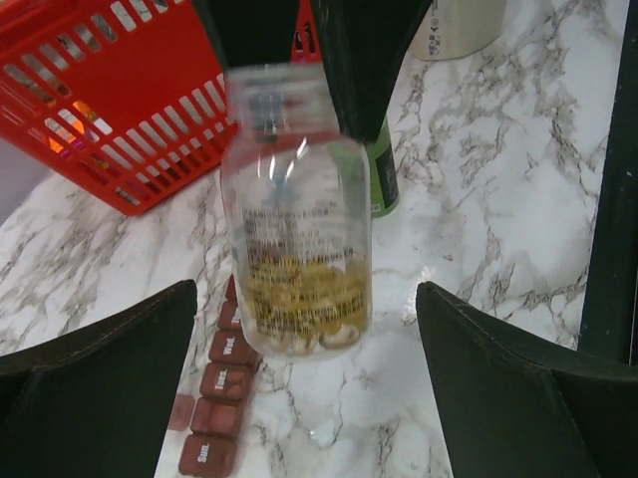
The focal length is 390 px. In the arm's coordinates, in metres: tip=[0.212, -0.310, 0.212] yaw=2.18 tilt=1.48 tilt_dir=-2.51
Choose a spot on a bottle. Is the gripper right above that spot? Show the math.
Bottle: at (295, 201)
Spot straight below the gripper: (305, 292)
Error right in the image ≈ 0.011 m (measured parallel to the ground, though from here the point appears left of the landing spot)
Error up in the image ≈ 0.006 m
Image right, in the arm's axes = (cos(yaw), sin(yaw)) = (cos(2.18), sin(2.18)) = (-0.572, 0.820)
Image up, in the arm's axes = (-sin(yaw), cos(yaw)) = (-0.820, -0.572)
Move = error right × image right + error up × image up = 0.011 × (-0.572, 0.820) + 0.006 × (-0.820, -0.572) = (-0.011, 0.006) m
New position = tip + move = (0.212, -0.310) + (-0.011, 0.006) = (0.201, -0.304) m
Distance to move = √((-0.011)² + 0.006²) = 0.013 m
Lined up (within 0.02 m)? 0.013 < 0.02, so yes
